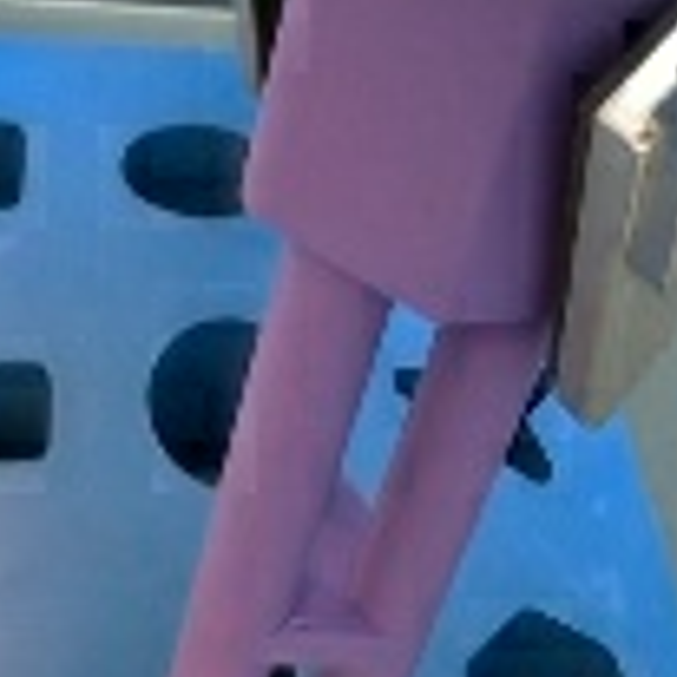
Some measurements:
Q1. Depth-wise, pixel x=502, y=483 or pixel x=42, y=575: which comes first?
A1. Pixel x=42, y=575.

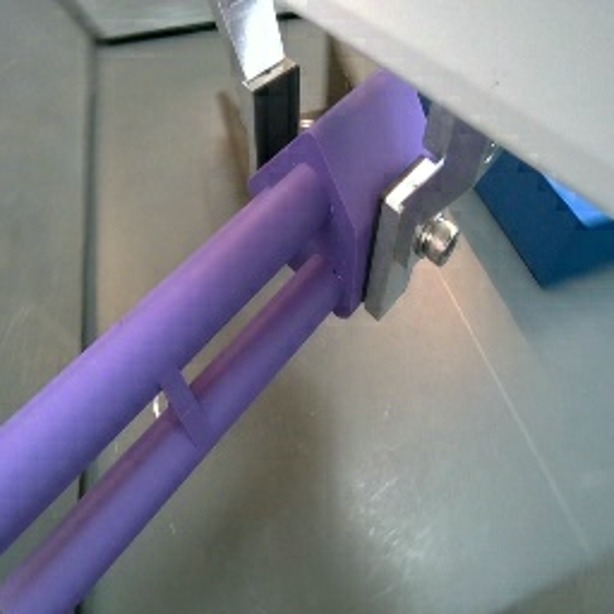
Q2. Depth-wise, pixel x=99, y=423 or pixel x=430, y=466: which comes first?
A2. Pixel x=99, y=423.

